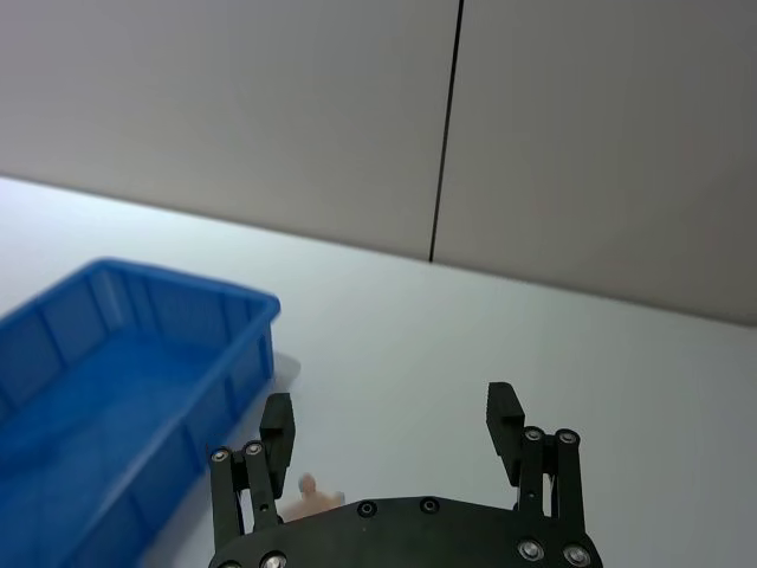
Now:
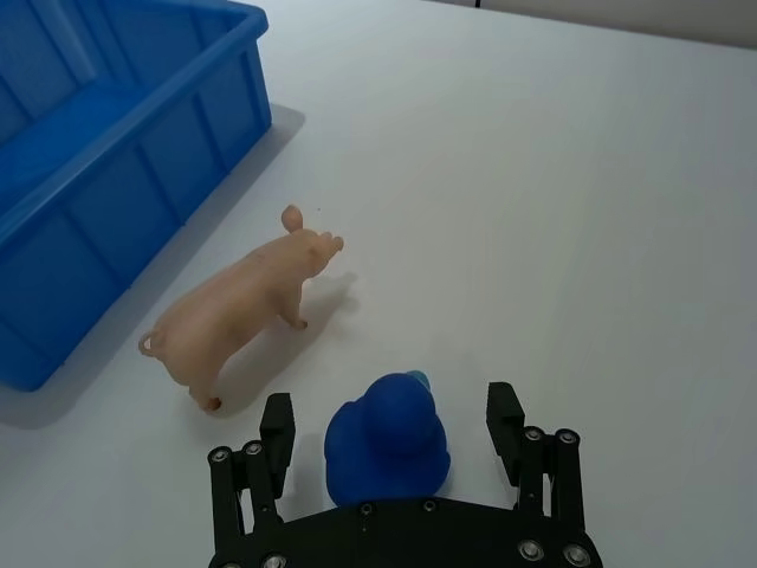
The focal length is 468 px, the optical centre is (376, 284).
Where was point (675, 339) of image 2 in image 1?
out of view
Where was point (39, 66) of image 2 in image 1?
[83, 325]
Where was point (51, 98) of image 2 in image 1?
[86, 348]
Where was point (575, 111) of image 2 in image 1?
[513, 361]
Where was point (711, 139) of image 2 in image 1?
[615, 386]
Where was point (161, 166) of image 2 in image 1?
[195, 434]
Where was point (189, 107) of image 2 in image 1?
[221, 384]
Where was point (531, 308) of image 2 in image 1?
hidden
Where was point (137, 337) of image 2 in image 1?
out of view
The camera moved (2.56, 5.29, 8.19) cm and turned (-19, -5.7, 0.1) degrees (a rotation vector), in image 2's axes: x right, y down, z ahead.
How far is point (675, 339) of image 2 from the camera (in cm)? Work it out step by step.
In image 1: out of view, so can't triangulate
Estimated depth ≈ 21.7 cm
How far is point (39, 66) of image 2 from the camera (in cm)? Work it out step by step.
In image 1: (83, 325)
Lens distortion: small
Corrected for the turn = (83, 325) rotated by (19, 5.7, -0.1) degrees = (138, 170)
Parallax in y = 170 - 66 = 104 px
Pixels from centre = 170 - 284 = -114 px
Depth = (focal length * move down - pixels from centre * move ahead) / parallax = (468 * 5.29 - (-114) * 8.19) / 104 = (2475.72 - (-933.66)) / 104 = 3409.38 / 104 = 32.8 cm
